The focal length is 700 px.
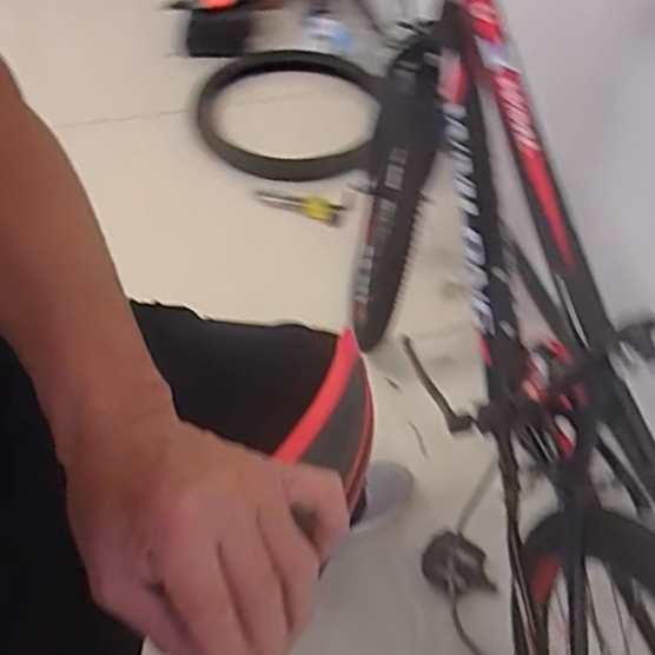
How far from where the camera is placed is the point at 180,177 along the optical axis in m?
1.379

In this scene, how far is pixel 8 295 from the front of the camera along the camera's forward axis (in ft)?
1.206

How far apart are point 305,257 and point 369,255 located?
127 millimetres

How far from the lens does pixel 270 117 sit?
139.6 centimetres

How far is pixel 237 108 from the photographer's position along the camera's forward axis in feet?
4.663

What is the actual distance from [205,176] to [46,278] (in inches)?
41.30

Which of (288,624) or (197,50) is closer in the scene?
(288,624)

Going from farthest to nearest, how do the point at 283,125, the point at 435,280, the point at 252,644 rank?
1. the point at 283,125
2. the point at 435,280
3. the point at 252,644

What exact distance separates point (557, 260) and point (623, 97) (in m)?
0.410

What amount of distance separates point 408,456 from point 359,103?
0.747 meters

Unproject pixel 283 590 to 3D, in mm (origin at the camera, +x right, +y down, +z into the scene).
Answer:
(-20, 117, 311)

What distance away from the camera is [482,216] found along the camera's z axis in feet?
2.453

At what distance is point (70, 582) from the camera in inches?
18.84

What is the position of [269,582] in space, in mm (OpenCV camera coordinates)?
(-26, 112, 307)

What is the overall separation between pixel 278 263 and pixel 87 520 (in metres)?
0.976

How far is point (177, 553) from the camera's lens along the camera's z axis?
11.31 inches

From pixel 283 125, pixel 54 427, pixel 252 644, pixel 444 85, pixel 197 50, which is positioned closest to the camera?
pixel 252 644

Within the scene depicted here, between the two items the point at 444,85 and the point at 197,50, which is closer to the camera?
the point at 444,85

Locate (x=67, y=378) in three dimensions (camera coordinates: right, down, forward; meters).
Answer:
(-0.128, 0.025, 0.346)

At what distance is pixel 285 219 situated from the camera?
1.300 metres

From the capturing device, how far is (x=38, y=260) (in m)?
0.367

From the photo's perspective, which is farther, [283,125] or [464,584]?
[283,125]

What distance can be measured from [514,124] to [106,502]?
1.619 ft
